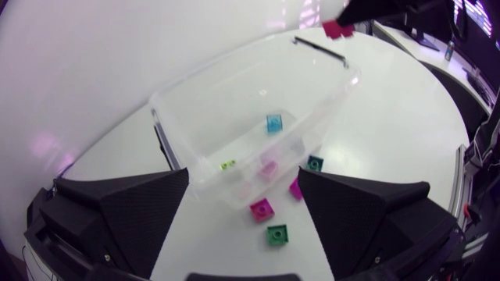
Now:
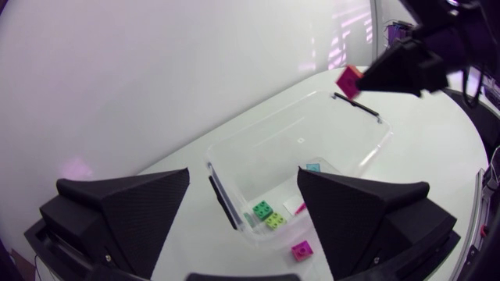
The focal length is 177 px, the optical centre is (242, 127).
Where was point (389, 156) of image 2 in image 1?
[361, 113]
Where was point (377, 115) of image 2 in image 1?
[343, 58]
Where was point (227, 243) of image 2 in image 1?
[184, 204]
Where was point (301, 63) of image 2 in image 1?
[269, 20]
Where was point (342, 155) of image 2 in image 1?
[307, 107]
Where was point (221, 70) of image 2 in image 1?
[181, 25]
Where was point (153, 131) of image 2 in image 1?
[113, 93]
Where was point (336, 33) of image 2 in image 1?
out of view
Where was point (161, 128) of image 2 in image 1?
[121, 89]
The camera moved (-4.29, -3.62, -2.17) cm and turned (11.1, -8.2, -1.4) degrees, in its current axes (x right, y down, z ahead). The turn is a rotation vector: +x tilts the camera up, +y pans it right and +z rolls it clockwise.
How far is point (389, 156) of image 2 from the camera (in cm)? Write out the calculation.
Same point in image 1: (361, 113)
Lens distortion: too large to triangulate
Depth ≈ 35.0 cm
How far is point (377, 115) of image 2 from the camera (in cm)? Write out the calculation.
Same point in image 1: (343, 58)
Lens distortion: too large to triangulate
Depth ≈ 24.1 cm
